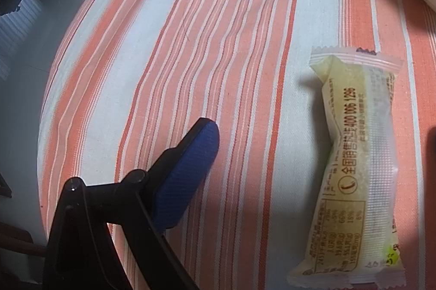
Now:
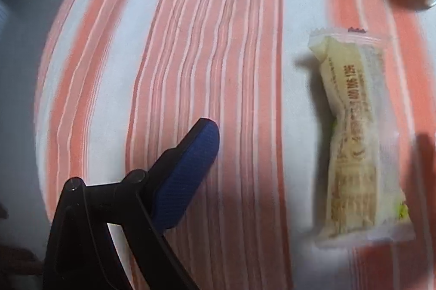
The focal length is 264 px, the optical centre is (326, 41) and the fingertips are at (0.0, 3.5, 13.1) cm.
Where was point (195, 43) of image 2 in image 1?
[201, 52]
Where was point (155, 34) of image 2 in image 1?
[163, 41]
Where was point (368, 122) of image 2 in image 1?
[363, 153]
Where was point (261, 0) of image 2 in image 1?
[272, 14]
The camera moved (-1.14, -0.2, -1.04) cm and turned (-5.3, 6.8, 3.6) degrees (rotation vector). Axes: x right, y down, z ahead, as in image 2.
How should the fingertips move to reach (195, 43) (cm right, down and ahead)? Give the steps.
Same point in image 1: (201, 52)
Lens distortion: large, but it has little effect on this depth
Without the rotation = (201, 52) rotated by (5.3, -6.8, -3.6) degrees = (161, 37)
Shift in x = 161 − 195 = -34 px
Pixels from centre = 161 − 326 = -165 px
Depth = (focal length × move right − pixels from centre × move ahead) / shift = (264 × (-1.14) − (-165) × (-1.04)) / (-34) = (-300.96 − 171.6) / (-34) = -472.56 / (-34) = 13.9 cm
Right of the camera ≈ -7.5 cm
Down from the camera ≈ 0.1 cm
From the fingertips = (right, down, depth) − fingertips = (-7.5, 0.1, 13.9) − (0.0, 3.5, 13.1) = (-7.5, -3.4, 0.8) cm
Between the fingers? no
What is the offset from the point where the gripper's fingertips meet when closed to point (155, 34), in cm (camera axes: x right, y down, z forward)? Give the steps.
Same point in image 1: (163, 41)
Lens distortion: large, but it has little effect on this depth
Without the rotation = (163, 41) rotated by (5.3, -6.8, -3.6) degrees = (115, 28)
Shift in x = 115 − 155 = -40 px
Pixels from centre = 115 − 326 = -211 px
Depth = (focal length × move right − pixels from centre × move ahead) / shift = (264 × (-1.14) − (-211) × (-1.04)) / (-40) = (-300.96 − 219.44) / (-40) = -520.4 / (-40) = 13.0 cm
Right of the camera ≈ -10.0 cm
Down from the camera ≈ -0.4 cm
From the fingertips = (right, down, depth) − fingertips = (-10.0, -0.4, 13.0) − (0.0, 3.5, 13.1) = (-10.0, -3.9, -0.1) cm
Between the fingers? no
